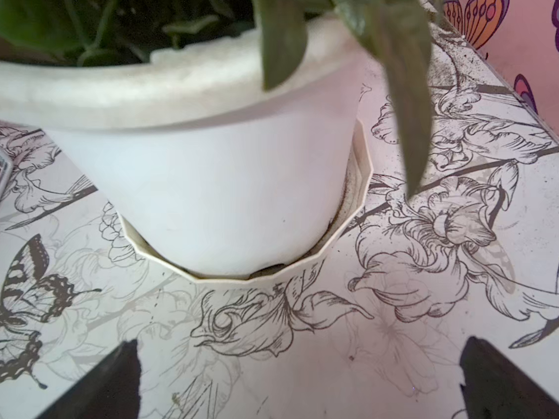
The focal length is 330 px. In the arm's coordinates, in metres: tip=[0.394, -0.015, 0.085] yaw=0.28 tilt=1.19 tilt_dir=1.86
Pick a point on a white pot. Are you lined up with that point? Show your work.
White pot: pixel (193, 168)
Going straight down, the gripper lands at: (305, 409)
Offset right in the picture ≈ -0.033 m
Offset up in the picture ≈ 0.042 m
Picture right, in the arm's axes = (cos(yaw), sin(yaw)) = (cos(0.28), sin(0.28)) = (0.961, 0.276)
Picture up, in the arm's axes = (-sin(yaw), cos(yaw)) = (-0.276, 0.961)
Move = offset right · picture right + offset up · picture up = -0.033 · (0.961, 0.276) + 0.042 · (-0.276, 0.961) = (-0.043, 0.031) m
Goal = tip + move = (0.394, -0.015) + (-0.043, 0.031) = (0.351, 0.016) m
Length of the move = √((-0.043)² + 0.031²) = 0.053 m
Lined up (within 0.02 m)? 0.053 ≥ 0.02, so no
